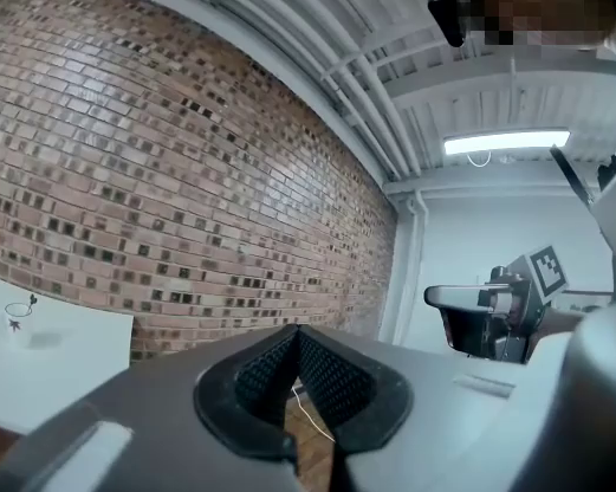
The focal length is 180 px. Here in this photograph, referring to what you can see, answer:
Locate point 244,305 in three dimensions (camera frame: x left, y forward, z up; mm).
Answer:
(354, 938, -338)

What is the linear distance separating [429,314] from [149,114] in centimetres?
328.2

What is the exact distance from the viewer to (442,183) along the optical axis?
1.892m

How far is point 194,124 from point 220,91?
27.3 centimetres

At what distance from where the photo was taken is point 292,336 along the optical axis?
0.096 m

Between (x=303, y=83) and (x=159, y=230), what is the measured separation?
1.480m

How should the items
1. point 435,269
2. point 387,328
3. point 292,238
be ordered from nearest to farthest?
1. point 292,238
2. point 435,269
3. point 387,328

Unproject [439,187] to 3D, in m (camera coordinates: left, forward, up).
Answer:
(-1.644, 1.917, 0.714)

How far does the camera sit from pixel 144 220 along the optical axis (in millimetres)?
562

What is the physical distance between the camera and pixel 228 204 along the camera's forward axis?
836 mm

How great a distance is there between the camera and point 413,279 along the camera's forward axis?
238.2 centimetres

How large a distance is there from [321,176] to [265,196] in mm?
563

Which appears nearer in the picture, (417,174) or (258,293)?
(258,293)

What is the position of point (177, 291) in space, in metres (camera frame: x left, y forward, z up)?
(0.584, 0.679, -0.211)

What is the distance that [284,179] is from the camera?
3.570ft

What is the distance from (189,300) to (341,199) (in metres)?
1.386

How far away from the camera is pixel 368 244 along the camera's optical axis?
6.724 ft

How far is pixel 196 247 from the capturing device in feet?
2.419

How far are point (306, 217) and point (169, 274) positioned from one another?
0.917 m

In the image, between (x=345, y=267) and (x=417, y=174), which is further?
(x=417, y=174)

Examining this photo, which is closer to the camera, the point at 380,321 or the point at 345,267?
the point at 345,267

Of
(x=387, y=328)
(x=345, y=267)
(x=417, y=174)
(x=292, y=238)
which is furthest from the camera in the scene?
(x=387, y=328)

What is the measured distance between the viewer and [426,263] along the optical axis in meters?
2.363
